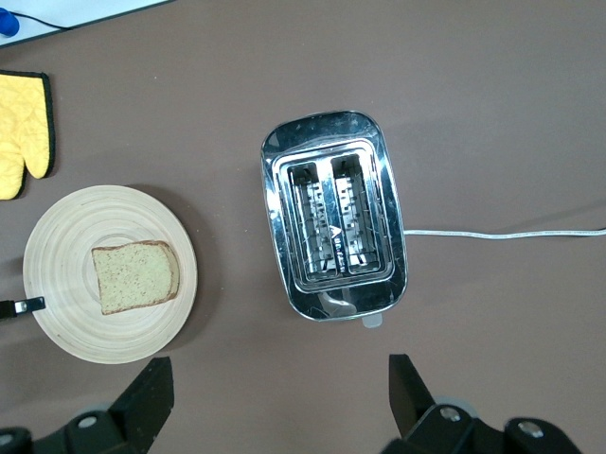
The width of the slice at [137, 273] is 13.4 cm.
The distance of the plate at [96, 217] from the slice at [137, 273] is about 12.5 cm.
